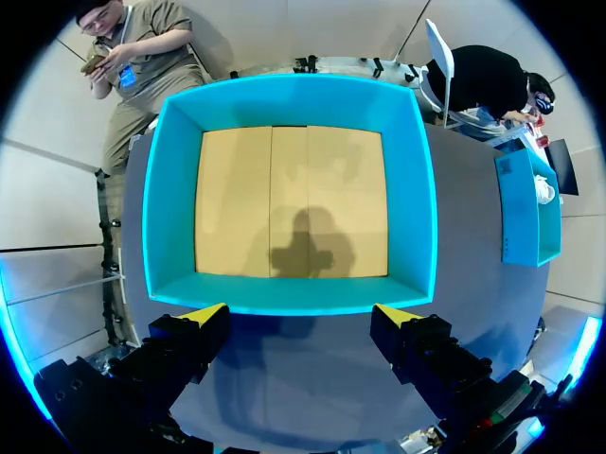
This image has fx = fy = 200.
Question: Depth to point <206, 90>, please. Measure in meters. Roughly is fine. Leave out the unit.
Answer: 0.21

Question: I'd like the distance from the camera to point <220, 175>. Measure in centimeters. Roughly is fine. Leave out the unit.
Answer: 34

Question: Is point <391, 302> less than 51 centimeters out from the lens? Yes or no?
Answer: Yes

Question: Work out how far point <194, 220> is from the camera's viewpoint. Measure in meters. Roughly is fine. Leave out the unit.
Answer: 0.34

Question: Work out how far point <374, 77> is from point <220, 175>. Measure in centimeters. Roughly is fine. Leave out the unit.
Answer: 157

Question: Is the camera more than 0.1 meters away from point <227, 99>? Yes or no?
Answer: Yes

